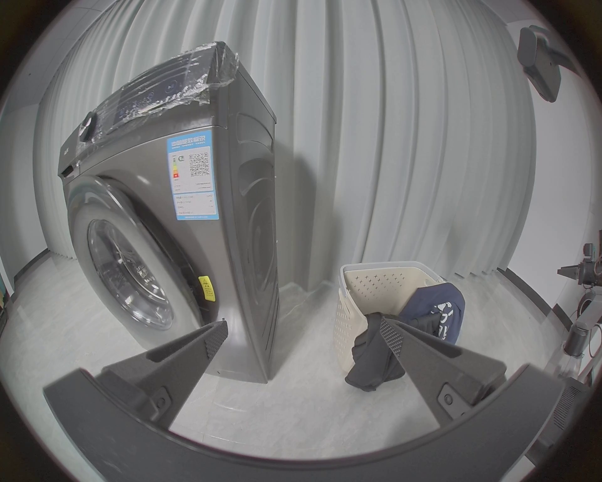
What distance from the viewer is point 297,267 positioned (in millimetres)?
905

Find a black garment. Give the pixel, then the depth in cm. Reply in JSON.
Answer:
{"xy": [370, 358], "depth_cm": 32.0}

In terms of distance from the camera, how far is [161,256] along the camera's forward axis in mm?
176

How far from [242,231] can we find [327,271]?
768mm

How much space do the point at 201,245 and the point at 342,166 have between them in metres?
0.691

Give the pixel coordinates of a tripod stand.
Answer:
[587, 314]

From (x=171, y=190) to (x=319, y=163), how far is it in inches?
21.95

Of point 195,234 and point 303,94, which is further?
point 303,94

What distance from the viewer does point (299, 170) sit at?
68.8cm

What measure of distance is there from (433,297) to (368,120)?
2.352ft

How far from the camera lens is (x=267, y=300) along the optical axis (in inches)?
18.45

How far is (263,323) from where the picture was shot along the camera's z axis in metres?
0.417

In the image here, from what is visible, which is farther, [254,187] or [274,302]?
[274,302]

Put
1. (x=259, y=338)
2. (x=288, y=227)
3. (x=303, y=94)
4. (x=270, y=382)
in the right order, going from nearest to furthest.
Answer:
(x=259, y=338) < (x=270, y=382) < (x=303, y=94) < (x=288, y=227)

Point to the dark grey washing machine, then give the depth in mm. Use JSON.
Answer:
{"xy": [182, 232], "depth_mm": 203}

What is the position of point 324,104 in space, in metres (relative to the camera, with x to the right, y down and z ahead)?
(0.095, -0.529, 0.519)

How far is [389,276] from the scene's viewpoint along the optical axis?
1.945 ft

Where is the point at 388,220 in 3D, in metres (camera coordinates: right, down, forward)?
(0.436, -0.100, 0.753)

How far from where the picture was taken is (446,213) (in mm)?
737

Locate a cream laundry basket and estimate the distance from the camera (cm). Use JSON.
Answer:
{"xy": [382, 285], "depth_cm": 60.8}

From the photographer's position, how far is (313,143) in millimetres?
596
